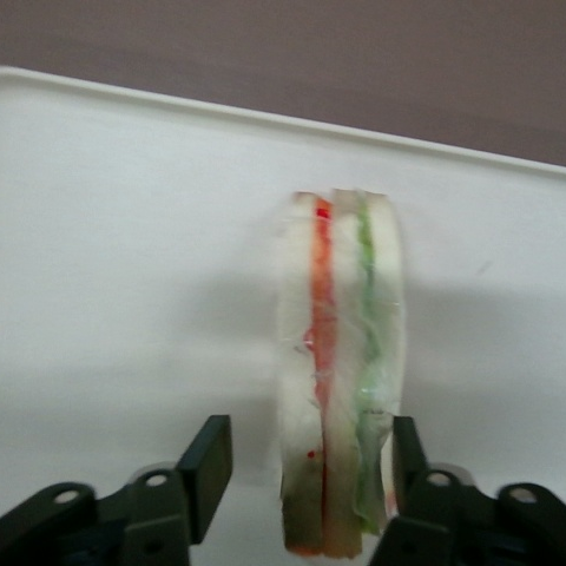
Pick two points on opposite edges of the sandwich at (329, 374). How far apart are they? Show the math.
Real size ≈ 4.9 cm
Edge pixels: (277, 375), (403, 373)
Size in the image = √((403 − 277)² + (375 − 373)²) = 126 px
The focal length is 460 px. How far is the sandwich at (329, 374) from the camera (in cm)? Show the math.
Distance = focal length × real size ÷ size in the image = 460 × 4.9 ÷ 126 = 17.9 cm
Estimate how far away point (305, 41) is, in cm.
21.4
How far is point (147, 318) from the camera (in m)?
0.223
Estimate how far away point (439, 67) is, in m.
0.222
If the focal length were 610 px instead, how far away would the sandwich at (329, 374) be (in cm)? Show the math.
Distance = focal length × real size ÷ size in the image = 610 × 4.9 ÷ 126 = 23.7 cm
